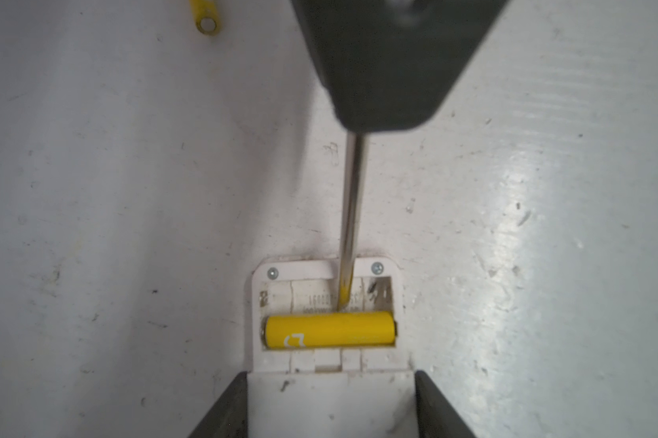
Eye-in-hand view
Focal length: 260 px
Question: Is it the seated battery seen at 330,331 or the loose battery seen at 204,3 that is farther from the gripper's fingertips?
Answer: The loose battery.

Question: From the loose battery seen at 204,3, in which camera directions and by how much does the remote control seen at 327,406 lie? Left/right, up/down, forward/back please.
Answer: Right: 1.9 in, down: 5.4 in, back: 0.9 in.

